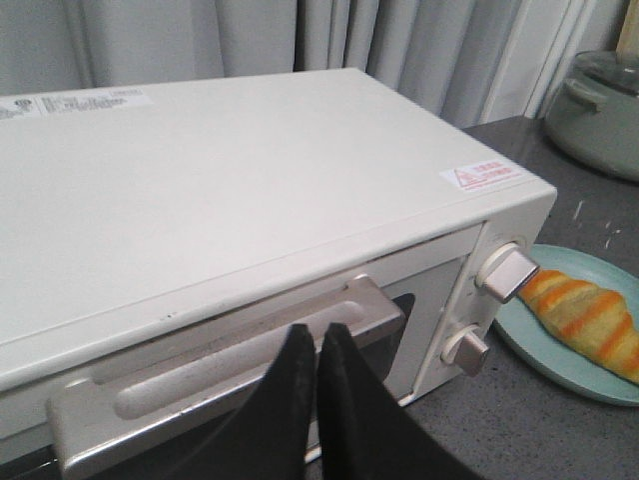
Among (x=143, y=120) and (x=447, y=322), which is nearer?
(x=143, y=120)

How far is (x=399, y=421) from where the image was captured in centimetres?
7.4

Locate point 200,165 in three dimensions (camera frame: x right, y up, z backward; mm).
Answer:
(-62, 28, -256)

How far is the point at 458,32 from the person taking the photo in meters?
0.704

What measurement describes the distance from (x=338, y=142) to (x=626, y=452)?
12.76 inches

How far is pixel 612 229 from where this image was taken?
62.5 cm

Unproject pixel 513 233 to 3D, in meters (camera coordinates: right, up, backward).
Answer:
(0.112, -0.008, -0.287)

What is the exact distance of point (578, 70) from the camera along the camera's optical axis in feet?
2.442

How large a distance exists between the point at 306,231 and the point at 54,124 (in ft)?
0.510

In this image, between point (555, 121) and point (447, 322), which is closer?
point (447, 322)

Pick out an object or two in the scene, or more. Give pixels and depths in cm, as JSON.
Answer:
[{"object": "oven", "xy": [200, 191], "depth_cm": 23.7}, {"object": "silver door handle", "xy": [231, 376], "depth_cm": 17.5}, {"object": "striped golden bread", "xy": [586, 315], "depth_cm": 44.3}, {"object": "grey-green lidded pot", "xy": [599, 111], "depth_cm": 71.3}, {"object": "pale green plate", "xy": [539, 345], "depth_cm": 44.8}]

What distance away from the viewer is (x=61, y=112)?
28.0 centimetres

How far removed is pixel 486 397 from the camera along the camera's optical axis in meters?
0.402

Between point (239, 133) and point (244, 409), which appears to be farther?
point (239, 133)

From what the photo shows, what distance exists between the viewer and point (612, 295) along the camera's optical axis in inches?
17.76

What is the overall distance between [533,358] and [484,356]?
114mm

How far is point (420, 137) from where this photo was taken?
319 millimetres

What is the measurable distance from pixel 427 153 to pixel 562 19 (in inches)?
26.42
